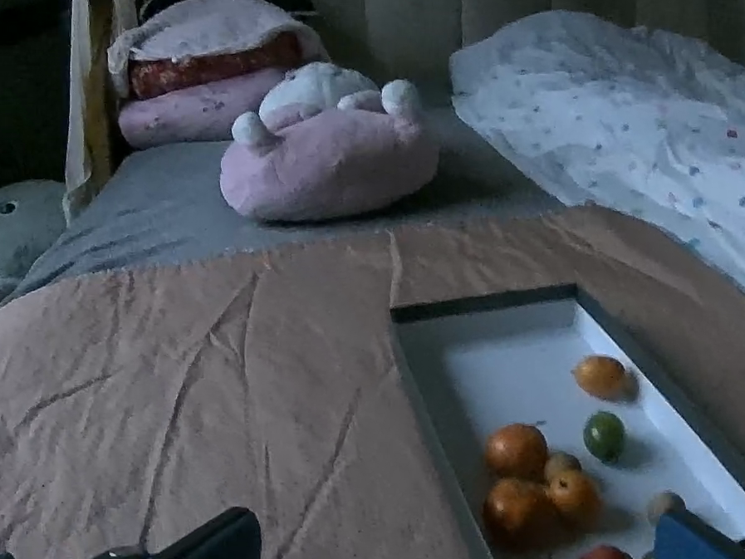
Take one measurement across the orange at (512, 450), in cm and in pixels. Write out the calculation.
Actual size ≈ 4.1 cm
Edge pixels: (485, 447), (548, 455)
Size in pixels = sqrt((548 - 485)^2 + (455 - 447)^2) = 64 px
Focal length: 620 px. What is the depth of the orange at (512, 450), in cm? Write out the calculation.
Distance from the camera = focal length * actual size / size in pixels = 620 * 4.1 / 64 = 39.7 cm
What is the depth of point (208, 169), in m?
1.033
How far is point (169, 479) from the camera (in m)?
0.400
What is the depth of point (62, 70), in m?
1.378
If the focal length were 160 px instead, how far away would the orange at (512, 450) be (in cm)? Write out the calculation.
Distance from the camera = focal length * actual size / size in pixels = 160 * 4.1 / 64 = 10.2 cm
